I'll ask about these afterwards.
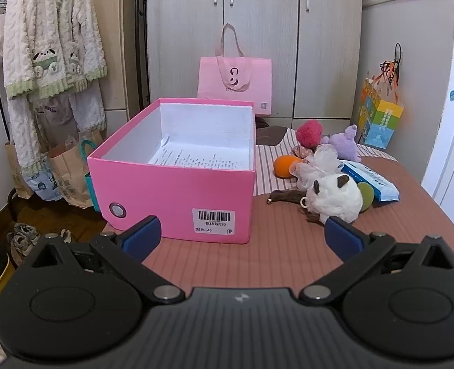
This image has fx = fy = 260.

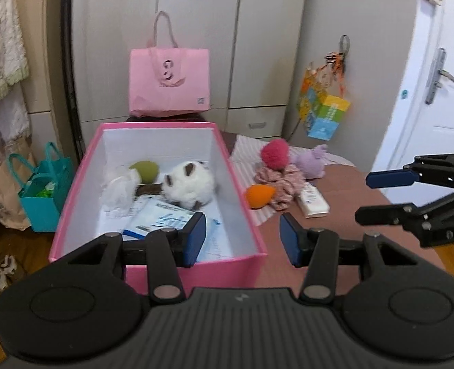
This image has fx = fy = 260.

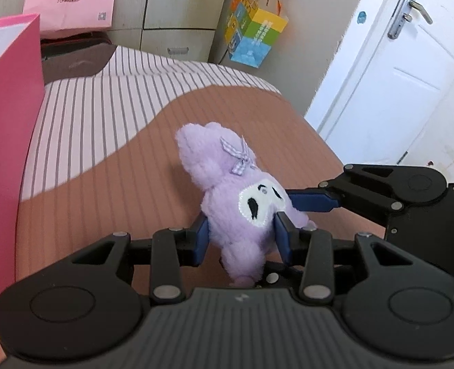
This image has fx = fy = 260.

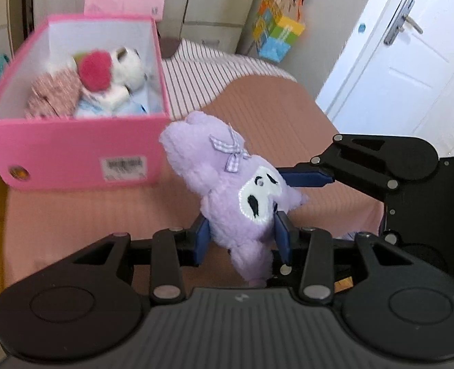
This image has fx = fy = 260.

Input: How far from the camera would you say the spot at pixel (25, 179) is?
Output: The picture puts the spot at pixel (25, 179) at a depth of 22.3 centimeters.
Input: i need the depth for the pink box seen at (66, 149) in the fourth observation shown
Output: From where the picture was taken, the pink box seen at (66, 149) in the fourth observation shown is about 21.0 centimeters away.
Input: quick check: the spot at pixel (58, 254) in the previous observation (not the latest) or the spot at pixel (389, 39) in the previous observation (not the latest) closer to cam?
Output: From the camera's viewpoint, the closer of the spot at pixel (58, 254) in the previous observation (not the latest) and the spot at pixel (389, 39) in the previous observation (not the latest) is the spot at pixel (58, 254) in the previous observation (not the latest).
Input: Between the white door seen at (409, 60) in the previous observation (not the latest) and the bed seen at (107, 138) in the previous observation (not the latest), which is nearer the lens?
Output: For the bed seen at (107, 138) in the previous observation (not the latest) versus the white door seen at (409, 60) in the previous observation (not the latest), closer to the camera is the bed.
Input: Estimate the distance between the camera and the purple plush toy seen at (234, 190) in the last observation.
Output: The distance between the lens and the purple plush toy seen at (234, 190) in the last observation is 14.6 centimeters.
